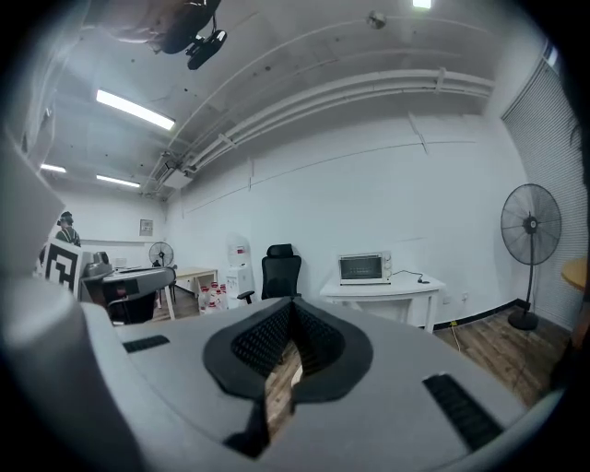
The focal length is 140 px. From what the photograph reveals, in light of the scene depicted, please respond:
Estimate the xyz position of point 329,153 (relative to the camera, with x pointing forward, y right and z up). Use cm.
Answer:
(161.0, 45.2, 97.7)

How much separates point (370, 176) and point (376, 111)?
1.042m

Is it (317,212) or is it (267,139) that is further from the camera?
(267,139)

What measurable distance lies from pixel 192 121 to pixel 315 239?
3066mm

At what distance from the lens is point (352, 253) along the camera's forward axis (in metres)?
1.012

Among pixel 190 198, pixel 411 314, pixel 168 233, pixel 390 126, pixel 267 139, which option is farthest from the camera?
pixel 168 233

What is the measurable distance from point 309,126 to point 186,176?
282.4cm

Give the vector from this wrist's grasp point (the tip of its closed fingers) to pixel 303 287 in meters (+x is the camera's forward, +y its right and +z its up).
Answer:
(1.527, 0.127, -0.647)

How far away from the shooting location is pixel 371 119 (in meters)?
1.389

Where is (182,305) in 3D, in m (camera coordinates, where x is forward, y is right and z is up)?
(2.149, -2.253, -1.520)

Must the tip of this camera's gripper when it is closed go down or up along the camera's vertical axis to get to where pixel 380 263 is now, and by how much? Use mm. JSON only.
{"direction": "down", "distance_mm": 190}

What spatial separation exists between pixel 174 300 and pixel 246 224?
96.02 inches

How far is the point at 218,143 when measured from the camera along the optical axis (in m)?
1.781

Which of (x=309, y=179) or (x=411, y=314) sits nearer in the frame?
(x=411, y=314)

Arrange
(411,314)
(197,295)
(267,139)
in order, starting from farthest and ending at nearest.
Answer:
(197,295) > (267,139) > (411,314)

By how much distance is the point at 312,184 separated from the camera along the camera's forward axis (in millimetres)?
1682

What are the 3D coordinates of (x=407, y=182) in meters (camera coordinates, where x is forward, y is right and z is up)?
(1.200, 1.218, 0.506)

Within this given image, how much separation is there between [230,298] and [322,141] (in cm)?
251.7

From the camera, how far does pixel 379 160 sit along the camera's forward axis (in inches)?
52.82

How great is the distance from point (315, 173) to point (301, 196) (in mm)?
342

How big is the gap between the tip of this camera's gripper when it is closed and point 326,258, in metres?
1.511

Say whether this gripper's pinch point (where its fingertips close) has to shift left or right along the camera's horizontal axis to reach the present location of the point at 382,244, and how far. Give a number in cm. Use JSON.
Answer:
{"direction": "right", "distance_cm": 92.0}

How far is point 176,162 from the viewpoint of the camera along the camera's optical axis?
7.758 feet

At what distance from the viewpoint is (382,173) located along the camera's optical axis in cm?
132.7

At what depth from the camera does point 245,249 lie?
1.996m

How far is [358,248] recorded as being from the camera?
4.604 feet

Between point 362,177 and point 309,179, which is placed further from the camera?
point 309,179
